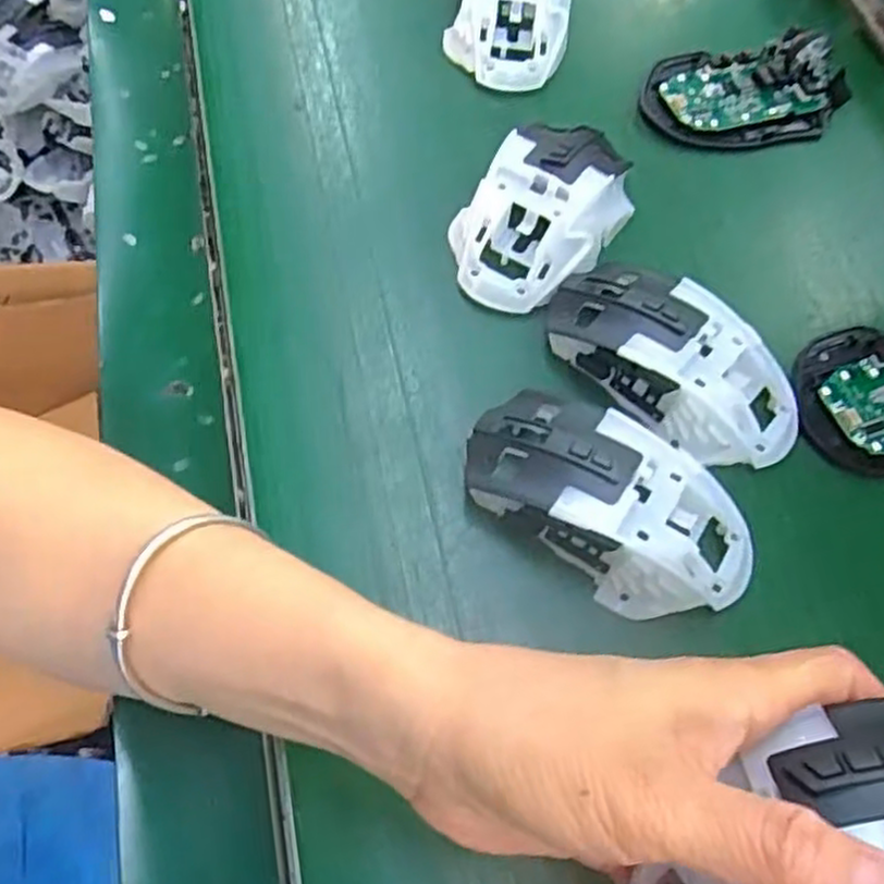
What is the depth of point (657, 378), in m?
0.328
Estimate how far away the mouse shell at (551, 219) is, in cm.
38.4
